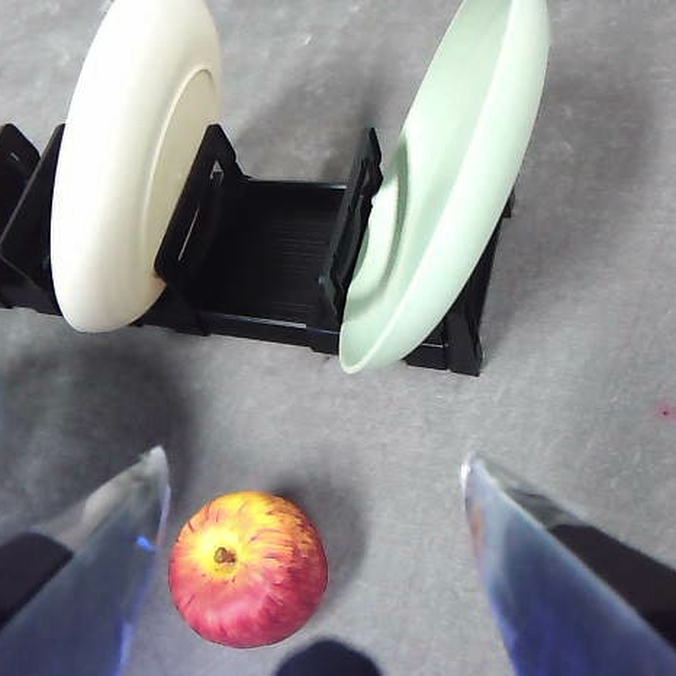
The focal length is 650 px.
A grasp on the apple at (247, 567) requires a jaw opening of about 7.6 cm.
